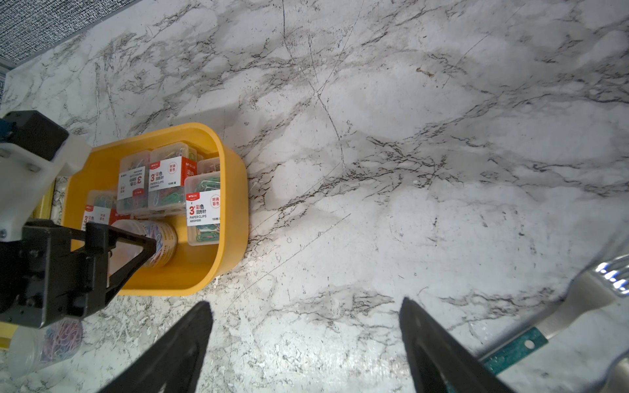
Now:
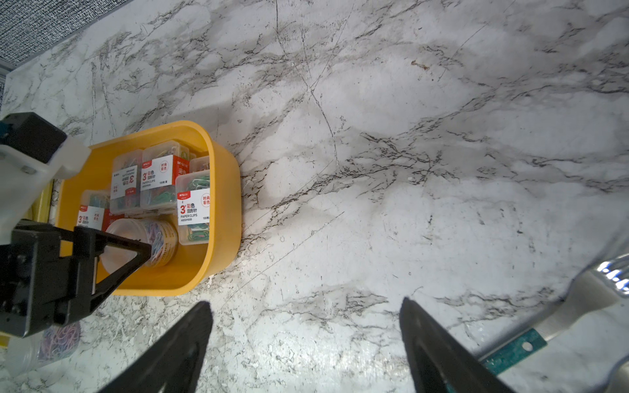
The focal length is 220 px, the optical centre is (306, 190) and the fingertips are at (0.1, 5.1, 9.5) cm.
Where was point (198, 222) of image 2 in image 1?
[207, 223]
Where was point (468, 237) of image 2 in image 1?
[471, 239]
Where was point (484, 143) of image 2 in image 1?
[487, 148]
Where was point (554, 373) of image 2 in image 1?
[555, 370]
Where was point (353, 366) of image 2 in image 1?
[359, 365]
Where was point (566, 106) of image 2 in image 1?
[565, 114]
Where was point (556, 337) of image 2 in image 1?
[556, 335]
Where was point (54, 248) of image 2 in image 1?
[65, 243]
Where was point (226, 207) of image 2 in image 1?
[234, 208]
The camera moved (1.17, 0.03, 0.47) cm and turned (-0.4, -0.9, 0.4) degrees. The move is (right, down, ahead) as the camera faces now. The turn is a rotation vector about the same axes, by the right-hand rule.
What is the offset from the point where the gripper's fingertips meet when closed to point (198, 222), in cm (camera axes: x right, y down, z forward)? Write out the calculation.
In image 1: (207, 223)
Lens distortion: small
Without the rotation = (207, 223) rotated by (0.4, 0.9, -0.4) degrees = (211, 222)
Shift in x = 211 - 198 = 13 px
Pixels from centre = 211 - 306 = -95 px
Depth = (focal length × move right - pixels from centre × move ahead) / shift = (220 × 1.17 - (-95) × 0.47) / 13 = (257.4 - (-44.65)) / 13 = 302.05 / 13 = 23.2 cm
Right of the camera ≈ -11.3 cm
Down from the camera ≈ 3.2 cm
From the fingertips = (right, down, depth) - fingertips = (-11.3, 3.2, 23.2) - (0.1, 5.1, 9.5) = (-11.4, -1.9, 13.7) cm
Between the fingers? no
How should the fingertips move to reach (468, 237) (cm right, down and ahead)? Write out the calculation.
In image 1: (471, 239)
Lens distortion: small
Without the rotation = (471, 239) rotated by (0.4, 0.9, -0.4) degrees = (477, 237)
Shift in x = 477 - 468 = 9 px, too small to triangulate
Estimated depth ≈ 19.5 cm
Right of the camera ≈ 14.4 cm
Down from the camera ≈ 3.9 cm
From the fingertips = (right, down, depth) - fingertips = (14.4, 3.9, 19.5) - (0.1, 5.1, 9.5) = (14.3, -1.2, 10.0) cm
Between the fingers? no
